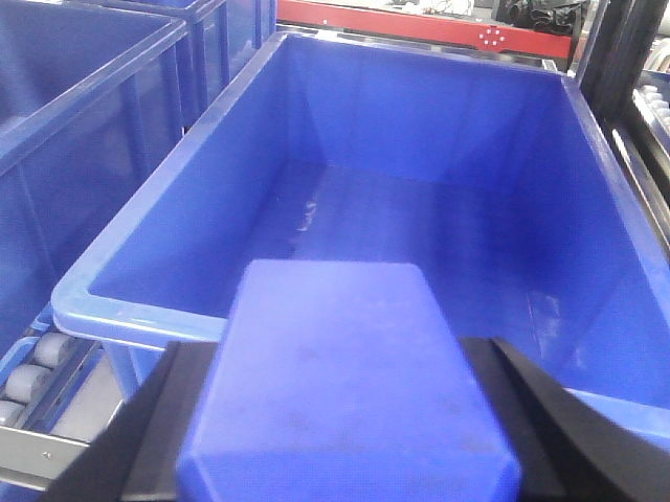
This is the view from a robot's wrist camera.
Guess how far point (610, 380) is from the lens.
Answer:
About 355 millimeters
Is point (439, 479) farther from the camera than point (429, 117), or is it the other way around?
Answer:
Point (429, 117)
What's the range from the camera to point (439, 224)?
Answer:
About 626 millimeters
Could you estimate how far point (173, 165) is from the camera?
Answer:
About 381 millimeters
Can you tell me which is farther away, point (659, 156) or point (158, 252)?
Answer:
Point (659, 156)
